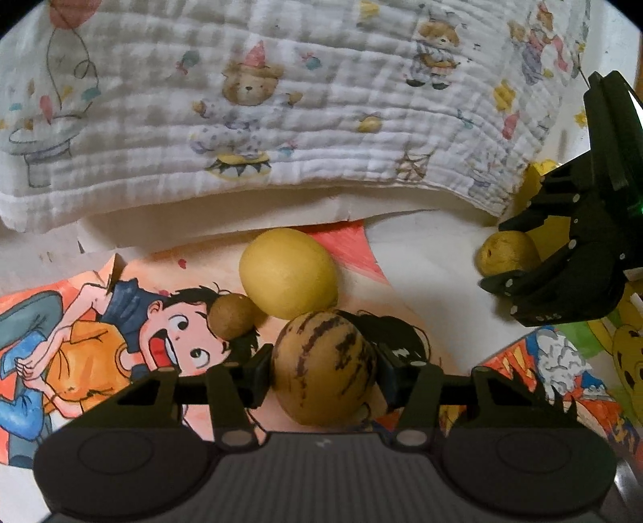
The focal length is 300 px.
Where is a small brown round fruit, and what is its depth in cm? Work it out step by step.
Position in the image: (232, 316)
Endpoints: (215, 299), (248, 332)
Size in the image = sqrt((248 - 215)**2 + (332 - 299)**2) = 47 px
Real size ~ 2.8 cm
Distance from the camera = focal length * real size / size in the image = 300 * 2.8 / 47 = 17.9 cm
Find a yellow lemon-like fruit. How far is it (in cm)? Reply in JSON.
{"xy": [288, 272], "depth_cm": 16.1}
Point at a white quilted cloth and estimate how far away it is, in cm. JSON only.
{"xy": [257, 101], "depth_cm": 13.2}
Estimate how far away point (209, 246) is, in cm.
21.1
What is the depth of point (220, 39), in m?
0.100
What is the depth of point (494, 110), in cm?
18.3
